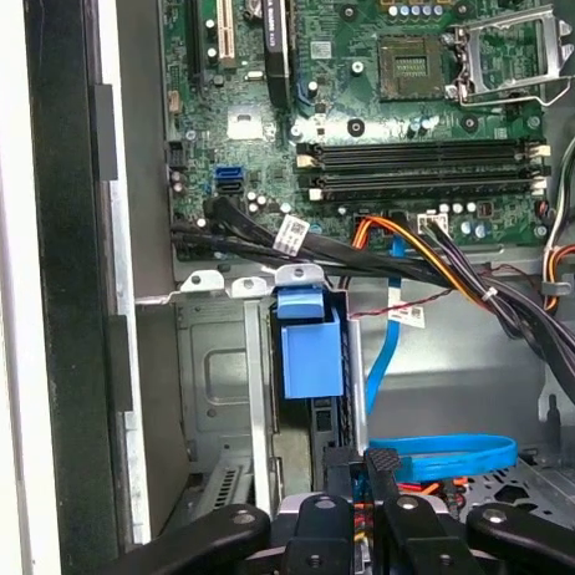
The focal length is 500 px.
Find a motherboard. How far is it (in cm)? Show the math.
Position in the image: (324, 105)
Opposite edges: (167, 111), (542, 111)
Size in pixels = 542 - 167 = 375 px
Real size ≈ 24.2 cm
Depth = focal length * real size / size in pixels = 500 * 24.2 / 375 = 32.3 cm
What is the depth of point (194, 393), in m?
0.323
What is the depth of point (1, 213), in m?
0.322
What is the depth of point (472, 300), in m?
0.271
